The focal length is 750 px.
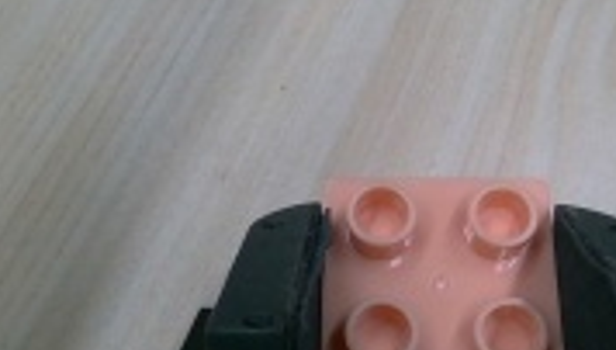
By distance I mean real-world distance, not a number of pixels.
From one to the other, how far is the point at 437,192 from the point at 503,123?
1.61 inches

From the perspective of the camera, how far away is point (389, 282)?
9.6cm

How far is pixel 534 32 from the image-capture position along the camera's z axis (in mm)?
143

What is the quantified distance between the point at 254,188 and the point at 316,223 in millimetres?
31

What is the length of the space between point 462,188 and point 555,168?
0.128 ft

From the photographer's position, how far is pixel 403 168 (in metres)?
0.13

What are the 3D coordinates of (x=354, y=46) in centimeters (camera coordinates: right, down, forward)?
(0.9, -2.3, 14.0)

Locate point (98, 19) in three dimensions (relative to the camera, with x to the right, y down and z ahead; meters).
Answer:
(-0.037, -0.028, 0.140)

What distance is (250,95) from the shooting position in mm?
134

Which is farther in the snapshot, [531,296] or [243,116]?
[243,116]

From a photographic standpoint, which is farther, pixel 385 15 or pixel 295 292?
pixel 385 15

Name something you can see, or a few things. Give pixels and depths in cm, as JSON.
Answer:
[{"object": "salmon-pink plastic brick", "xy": [441, 299], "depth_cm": 9.4}]

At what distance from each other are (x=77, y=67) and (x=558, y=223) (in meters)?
0.09

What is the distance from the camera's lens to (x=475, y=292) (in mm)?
95

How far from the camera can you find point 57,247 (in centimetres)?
12.0

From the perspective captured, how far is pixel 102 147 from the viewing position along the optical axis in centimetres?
12.8

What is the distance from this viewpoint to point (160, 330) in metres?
0.11
